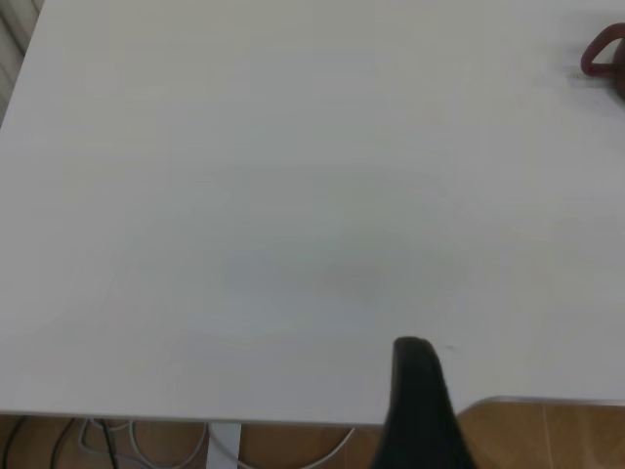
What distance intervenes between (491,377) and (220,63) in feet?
1.25

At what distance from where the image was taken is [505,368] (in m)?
0.45

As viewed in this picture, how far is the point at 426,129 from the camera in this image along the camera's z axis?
0.55 m

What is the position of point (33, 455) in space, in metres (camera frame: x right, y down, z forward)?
(-0.543, 0.408, 1.149)

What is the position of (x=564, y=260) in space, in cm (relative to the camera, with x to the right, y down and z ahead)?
(19.9, 1.5, 48.9)

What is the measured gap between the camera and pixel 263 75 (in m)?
0.58

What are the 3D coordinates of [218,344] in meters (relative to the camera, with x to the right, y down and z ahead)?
(-0.077, 0.079, 0.459)

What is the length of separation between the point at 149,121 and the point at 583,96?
0.41 meters

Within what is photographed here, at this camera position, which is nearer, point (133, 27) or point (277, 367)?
point (277, 367)

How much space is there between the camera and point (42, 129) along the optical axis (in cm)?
55.0

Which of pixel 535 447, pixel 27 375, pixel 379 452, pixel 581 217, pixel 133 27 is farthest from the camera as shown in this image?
pixel 535 447

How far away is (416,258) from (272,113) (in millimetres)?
193

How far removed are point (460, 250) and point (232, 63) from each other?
0.29 meters

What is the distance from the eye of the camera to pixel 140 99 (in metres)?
0.56

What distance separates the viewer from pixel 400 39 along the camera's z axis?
1.963ft

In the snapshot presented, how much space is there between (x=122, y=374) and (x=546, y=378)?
1.029 ft

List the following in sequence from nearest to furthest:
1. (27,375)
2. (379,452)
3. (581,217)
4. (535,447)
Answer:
1. (379,452)
2. (27,375)
3. (581,217)
4. (535,447)

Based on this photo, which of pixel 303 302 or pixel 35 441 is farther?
pixel 35 441

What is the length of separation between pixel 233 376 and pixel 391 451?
375 mm

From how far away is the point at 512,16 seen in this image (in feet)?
2.01

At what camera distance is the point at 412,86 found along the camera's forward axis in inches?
22.53

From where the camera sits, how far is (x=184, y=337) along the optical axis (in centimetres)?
46.2

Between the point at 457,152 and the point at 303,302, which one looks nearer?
the point at 303,302
